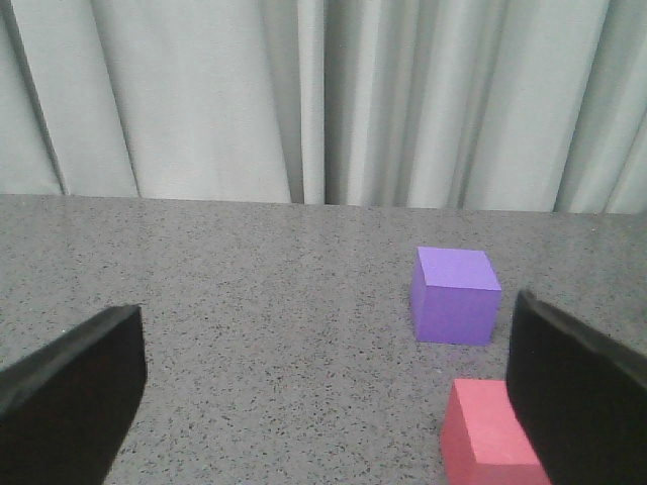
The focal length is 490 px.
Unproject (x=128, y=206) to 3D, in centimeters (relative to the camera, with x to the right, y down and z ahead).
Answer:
(-24.3, -1.7, 62.0)

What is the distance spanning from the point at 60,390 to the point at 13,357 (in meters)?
0.395

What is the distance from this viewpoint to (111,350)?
0.270ft

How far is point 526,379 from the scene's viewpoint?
0.299ft

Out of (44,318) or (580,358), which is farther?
(44,318)

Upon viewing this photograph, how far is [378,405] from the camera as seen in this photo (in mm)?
365

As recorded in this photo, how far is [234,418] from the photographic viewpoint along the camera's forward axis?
1.150ft

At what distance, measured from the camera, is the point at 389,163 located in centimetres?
66.3

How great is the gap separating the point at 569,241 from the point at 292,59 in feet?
1.296

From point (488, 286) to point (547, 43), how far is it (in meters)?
0.328

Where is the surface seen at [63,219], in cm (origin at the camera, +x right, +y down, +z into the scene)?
(-30.6, 0.0, 58.5)

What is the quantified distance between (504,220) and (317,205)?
23.9 centimetres

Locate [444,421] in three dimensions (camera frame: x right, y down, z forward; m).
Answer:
(0.085, 0.144, 0.356)

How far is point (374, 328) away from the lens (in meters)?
0.439

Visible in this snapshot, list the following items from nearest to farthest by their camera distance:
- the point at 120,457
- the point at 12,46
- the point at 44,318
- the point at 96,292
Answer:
the point at 120,457
the point at 44,318
the point at 96,292
the point at 12,46

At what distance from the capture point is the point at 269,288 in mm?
485

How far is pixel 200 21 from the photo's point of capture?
1.810 ft

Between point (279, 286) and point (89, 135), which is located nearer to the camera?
point (279, 286)

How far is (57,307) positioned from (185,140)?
25.3 cm

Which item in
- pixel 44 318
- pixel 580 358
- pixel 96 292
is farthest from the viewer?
pixel 96 292

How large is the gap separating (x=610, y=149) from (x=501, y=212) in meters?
0.148

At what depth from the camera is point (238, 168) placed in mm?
629

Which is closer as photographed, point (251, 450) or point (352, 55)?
point (251, 450)
